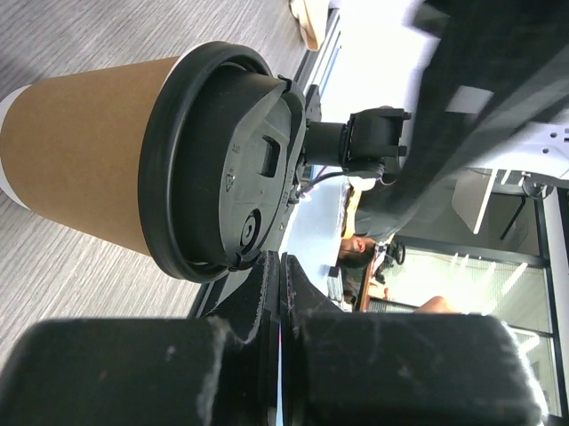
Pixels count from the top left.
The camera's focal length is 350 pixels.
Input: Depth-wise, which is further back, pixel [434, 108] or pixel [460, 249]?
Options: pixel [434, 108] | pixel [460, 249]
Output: pixel [460, 249]
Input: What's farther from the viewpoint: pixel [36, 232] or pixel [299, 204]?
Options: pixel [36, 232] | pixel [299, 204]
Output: pixel [299, 204]
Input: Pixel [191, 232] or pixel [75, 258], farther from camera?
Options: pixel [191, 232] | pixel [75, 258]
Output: pixel [75, 258]
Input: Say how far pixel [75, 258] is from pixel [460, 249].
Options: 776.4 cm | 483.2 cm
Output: 483.2 cm
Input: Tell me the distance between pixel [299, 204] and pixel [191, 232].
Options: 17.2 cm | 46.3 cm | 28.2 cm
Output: 46.3 cm
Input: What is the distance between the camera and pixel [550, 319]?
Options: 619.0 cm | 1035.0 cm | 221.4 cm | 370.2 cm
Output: 370.2 cm
